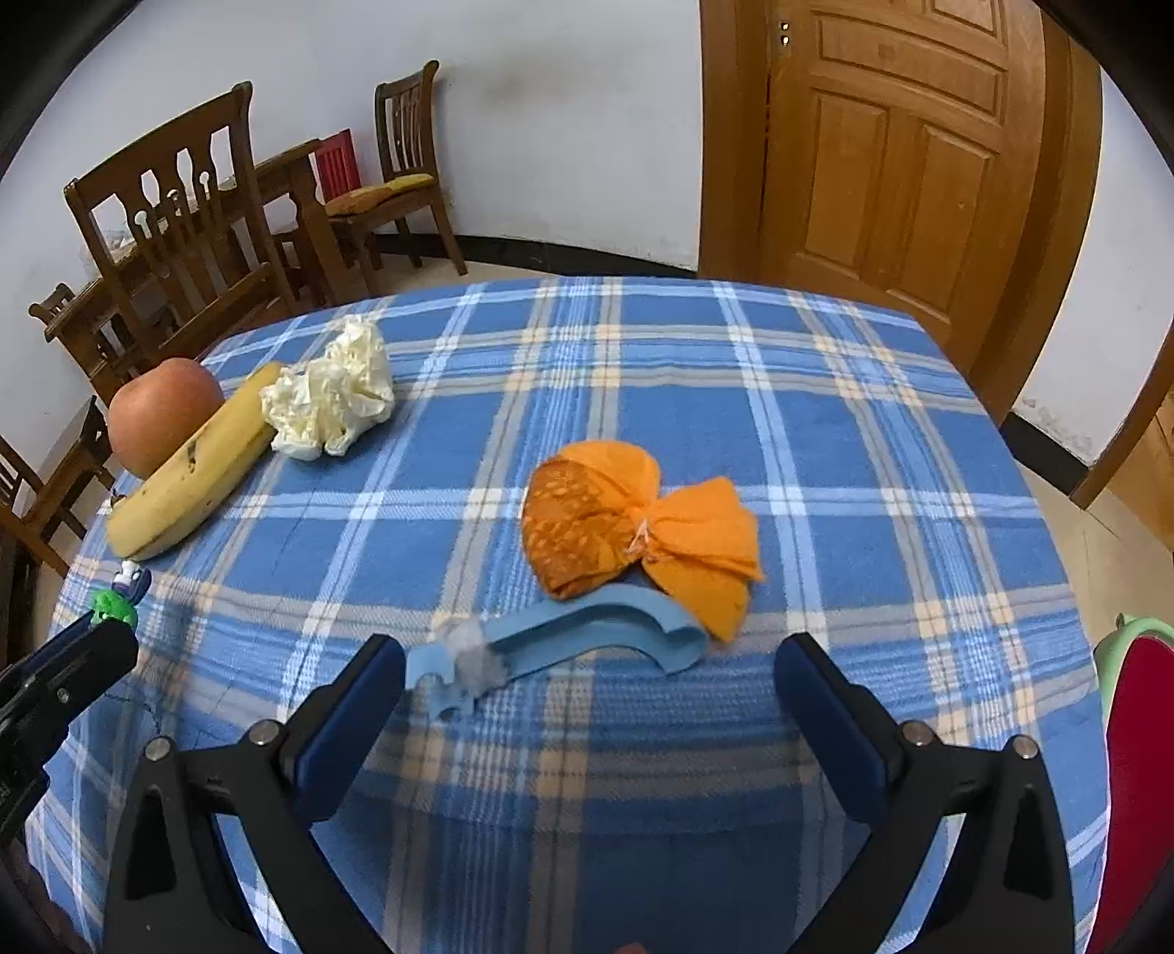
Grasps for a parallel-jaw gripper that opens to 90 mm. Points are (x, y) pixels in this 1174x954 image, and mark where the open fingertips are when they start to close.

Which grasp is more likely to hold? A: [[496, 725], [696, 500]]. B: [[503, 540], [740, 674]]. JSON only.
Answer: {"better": "B", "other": "finger_hits_object"}

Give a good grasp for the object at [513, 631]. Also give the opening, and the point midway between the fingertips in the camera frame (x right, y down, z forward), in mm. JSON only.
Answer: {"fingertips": [[489, 543], [753, 666]], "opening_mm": 81, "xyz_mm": [6, 24, 117]}

